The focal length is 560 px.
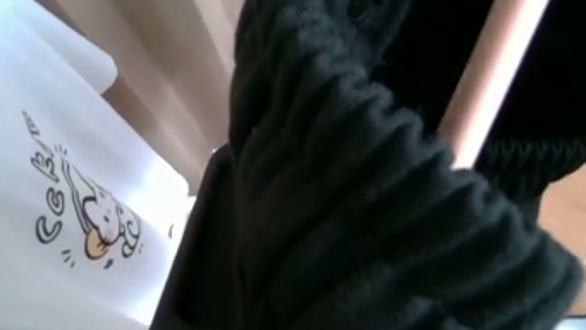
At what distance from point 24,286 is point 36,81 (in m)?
0.274

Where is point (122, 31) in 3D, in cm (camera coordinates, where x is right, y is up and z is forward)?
(-29.8, 23.5, 96.6)

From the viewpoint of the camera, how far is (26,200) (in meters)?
0.532

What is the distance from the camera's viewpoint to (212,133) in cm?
141.4

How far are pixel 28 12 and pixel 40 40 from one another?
0.035m

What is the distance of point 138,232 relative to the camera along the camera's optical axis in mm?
767

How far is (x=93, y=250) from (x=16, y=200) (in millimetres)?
158

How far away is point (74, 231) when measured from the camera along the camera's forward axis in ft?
2.013

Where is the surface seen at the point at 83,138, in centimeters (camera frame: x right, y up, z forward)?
(-28.8, 3.8, 75.0)

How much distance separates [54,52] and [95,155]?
16.5cm

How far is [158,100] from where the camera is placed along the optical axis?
3.648ft

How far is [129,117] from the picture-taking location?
947 millimetres

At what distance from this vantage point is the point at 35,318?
45.9 cm

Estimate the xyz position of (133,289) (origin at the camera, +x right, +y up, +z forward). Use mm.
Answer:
(-225, -176, 770)

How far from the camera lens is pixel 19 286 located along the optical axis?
1.535 ft

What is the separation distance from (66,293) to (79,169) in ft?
0.733

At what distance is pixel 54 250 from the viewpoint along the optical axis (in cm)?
58.3

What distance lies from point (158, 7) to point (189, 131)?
37.2cm
